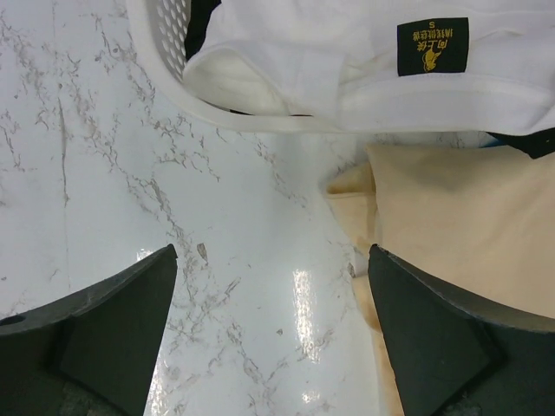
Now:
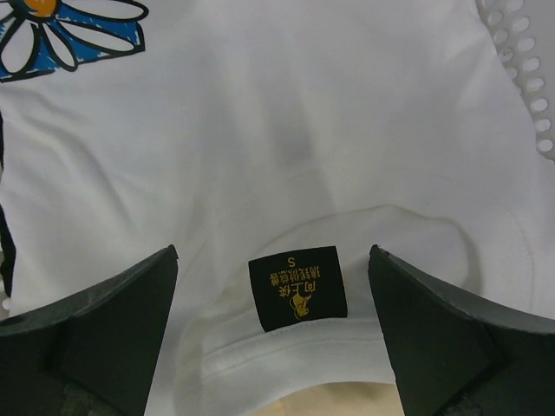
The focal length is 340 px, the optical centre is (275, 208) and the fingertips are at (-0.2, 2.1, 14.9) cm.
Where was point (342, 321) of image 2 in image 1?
[460, 76]
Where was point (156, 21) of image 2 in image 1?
out of view
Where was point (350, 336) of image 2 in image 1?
[465, 88]
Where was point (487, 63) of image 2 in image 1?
out of view
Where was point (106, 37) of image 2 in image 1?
out of view
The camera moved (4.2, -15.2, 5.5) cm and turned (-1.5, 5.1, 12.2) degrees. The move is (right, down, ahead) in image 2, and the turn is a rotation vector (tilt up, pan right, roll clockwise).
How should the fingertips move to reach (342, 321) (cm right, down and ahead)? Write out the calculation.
Same point in image 1: (460, 76)
Lens distortion: small
With the camera's turn undone = (460, 76) rotated by (1.5, -5.1, -12.2) degrees = (393, 39)
Shift in y = 39 - 321 = -282 px
Pixels from centre = 39 - 208 = -169 px
Depth = (focal length * move down - pixels from centre * move ahead) / shift = (340 * (-15.2) - (-169) * 5.5) / (-282) = (-5168 - (-929.5)) / (-282) = -4238.5 / (-282) = 15.0 cm
Right of the camera = (x - centre x) * depth / focal length = (342 - 275) * 15.0 / 340 = 3.0 cm
Down from the camera = (y - centre y) * depth / focal length = (321 - 208) * 15.0 / 340 = 5.0 cm
Offset = (right, down, depth) - fingertips = (3.0, 5.0, 15.0) - (-0.2, 2.1, 14.9) = (3.2, 2.9, 0.1) cm
Would closing now pinch that exact spot? no
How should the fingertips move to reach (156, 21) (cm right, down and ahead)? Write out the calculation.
Same point in image 1: out of view, so can't triangulate
Depth by eye ≈ 17.1 cm
Right of the camera ≈ -6.1 cm
Down from the camera ≈ -9.6 cm
Offset = (right, down, depth) - fingertips = (-6.1, -9.6, 17.1) - (-0.2, 2.1, 14.9) = (-5.9, -11.7, 2.2) cm
Would closing now pinch that exact spot? no
